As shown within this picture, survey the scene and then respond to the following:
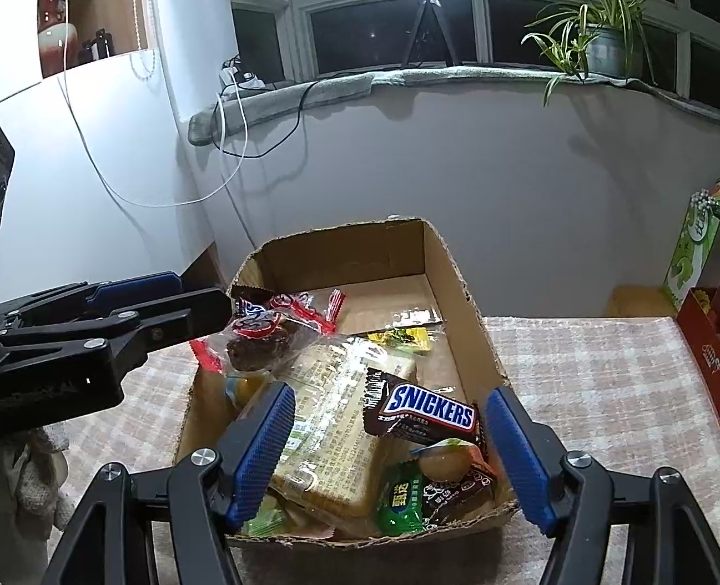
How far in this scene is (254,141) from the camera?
0.62m

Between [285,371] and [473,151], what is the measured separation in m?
0.50

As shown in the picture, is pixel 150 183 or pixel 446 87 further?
pixel 150 183

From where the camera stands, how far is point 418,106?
20.20 inches

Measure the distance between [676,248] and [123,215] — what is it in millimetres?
1135

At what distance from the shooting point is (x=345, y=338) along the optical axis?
0.708ft

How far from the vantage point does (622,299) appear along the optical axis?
1.896 feet

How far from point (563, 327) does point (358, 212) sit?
1.608 feet

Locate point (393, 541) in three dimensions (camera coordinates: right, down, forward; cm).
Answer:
(1.0, 9.2, 10.2)

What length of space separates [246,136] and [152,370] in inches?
19.72

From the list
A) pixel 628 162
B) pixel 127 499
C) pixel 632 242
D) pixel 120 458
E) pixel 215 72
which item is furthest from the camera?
pixel 215 72

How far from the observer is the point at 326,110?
555 mm

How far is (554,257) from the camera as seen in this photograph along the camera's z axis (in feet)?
1.99

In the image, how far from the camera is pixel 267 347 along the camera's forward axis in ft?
0.64

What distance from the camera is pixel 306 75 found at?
1148mm

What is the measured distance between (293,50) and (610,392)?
141.3 cm

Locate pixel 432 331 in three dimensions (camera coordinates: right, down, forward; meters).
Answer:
(0.058, 0.031, 0.267)

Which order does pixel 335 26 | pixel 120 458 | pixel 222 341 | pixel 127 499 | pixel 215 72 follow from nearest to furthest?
pixel 127 499, pixel 222 341, pixel 120 458, pixel 215 72, pixel 335 26

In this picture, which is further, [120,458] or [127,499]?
[120,458]

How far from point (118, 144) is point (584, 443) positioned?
783 mm

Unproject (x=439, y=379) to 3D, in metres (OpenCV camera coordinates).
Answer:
(0.055, 0.061, 0.230)

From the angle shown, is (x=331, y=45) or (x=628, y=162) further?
(x=331, y=45)

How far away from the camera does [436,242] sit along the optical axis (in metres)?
0.27
